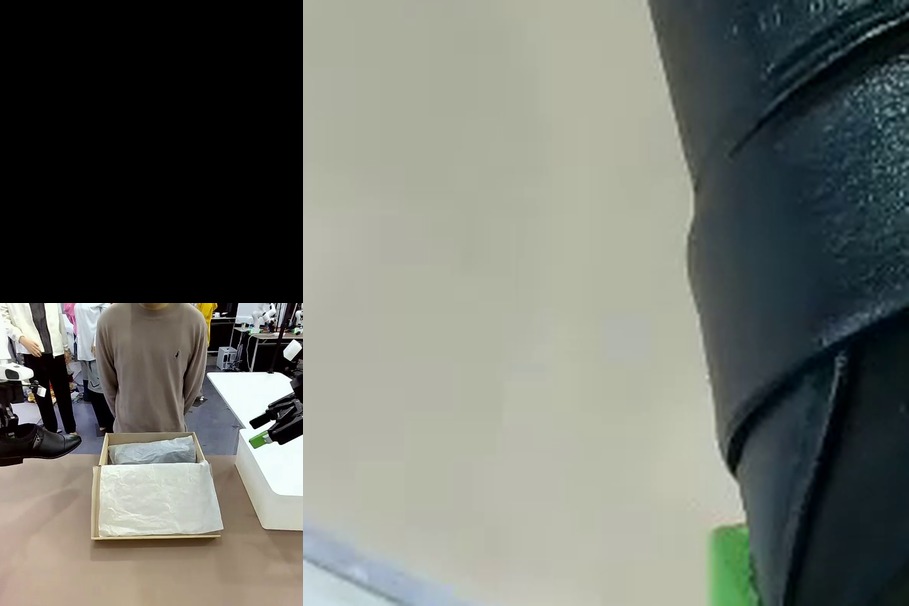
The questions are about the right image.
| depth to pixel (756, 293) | 10 centimeters |
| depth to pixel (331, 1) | 30 centimeters |
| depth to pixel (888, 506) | 9 centimeters |
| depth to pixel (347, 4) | 30 centimeters |
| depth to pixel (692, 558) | 41 centimeters |
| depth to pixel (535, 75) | 31 centimeters |
